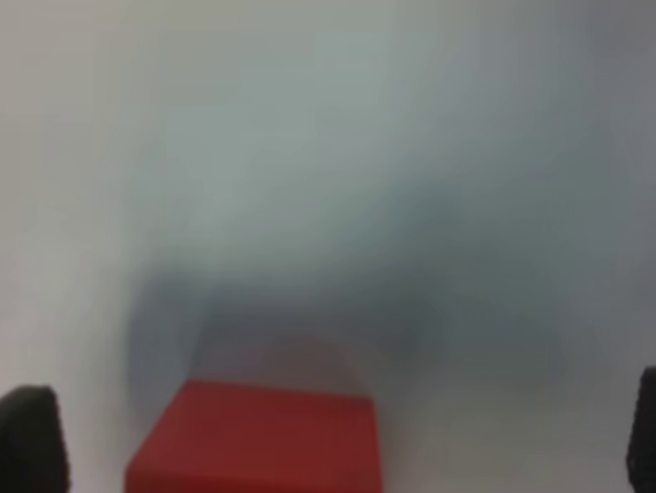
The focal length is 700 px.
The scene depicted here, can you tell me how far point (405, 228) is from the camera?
0.14 meters

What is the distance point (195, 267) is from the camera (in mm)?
143

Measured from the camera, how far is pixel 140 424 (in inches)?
5.76

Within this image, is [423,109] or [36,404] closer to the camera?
[36,404]

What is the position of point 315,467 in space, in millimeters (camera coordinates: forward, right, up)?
(111, -2, -35)

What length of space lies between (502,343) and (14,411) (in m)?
0.09

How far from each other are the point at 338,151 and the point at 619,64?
2.26 inches

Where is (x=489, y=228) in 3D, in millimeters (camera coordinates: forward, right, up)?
(142, 33, 4)

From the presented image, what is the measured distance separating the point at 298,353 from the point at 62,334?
0.158ft

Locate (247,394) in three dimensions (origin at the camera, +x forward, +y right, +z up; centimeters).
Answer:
(14.1, -1.6, -2.9)

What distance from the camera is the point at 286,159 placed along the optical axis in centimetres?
14.1

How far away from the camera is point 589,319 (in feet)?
0.47

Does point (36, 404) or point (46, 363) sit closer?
point (36, 404)

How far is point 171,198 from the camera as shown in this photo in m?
0.14

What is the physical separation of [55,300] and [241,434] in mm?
51

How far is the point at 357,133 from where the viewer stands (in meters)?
0.14

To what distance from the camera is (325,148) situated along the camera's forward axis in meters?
0.14

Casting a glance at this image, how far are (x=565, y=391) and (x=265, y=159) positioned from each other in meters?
0.08

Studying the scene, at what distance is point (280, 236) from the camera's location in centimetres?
14.3

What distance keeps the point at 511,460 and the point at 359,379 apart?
0.116ft

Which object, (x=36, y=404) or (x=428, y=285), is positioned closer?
(x=36, y=404)
